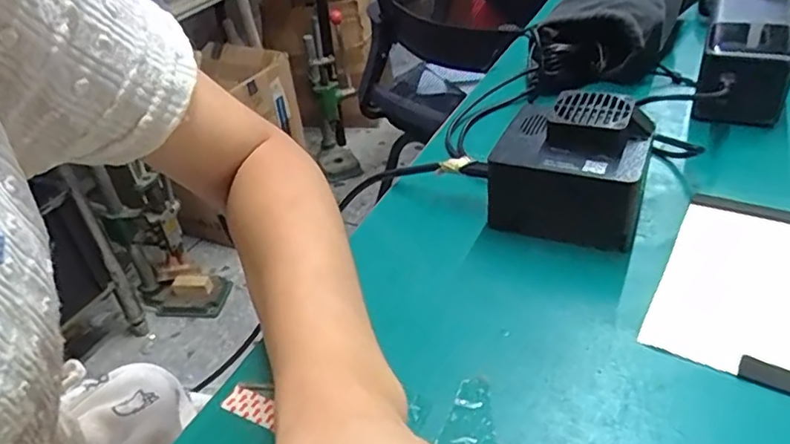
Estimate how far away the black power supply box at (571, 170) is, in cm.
32.5
